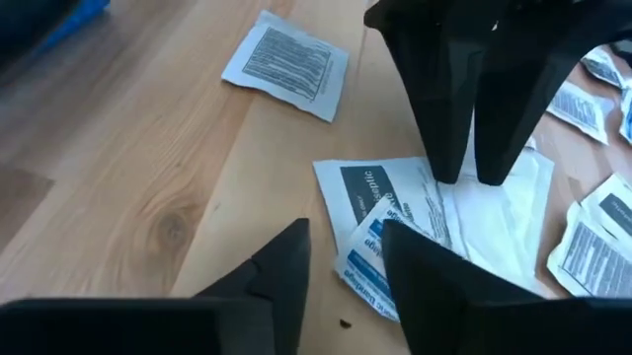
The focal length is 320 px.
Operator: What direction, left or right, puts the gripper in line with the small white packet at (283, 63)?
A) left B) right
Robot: A) left
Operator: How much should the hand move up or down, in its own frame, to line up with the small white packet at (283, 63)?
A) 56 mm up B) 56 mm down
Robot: A) 56 mm up
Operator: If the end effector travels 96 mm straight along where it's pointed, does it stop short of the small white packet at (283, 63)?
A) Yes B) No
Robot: B) No
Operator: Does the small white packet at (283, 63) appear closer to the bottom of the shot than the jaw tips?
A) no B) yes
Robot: A) no
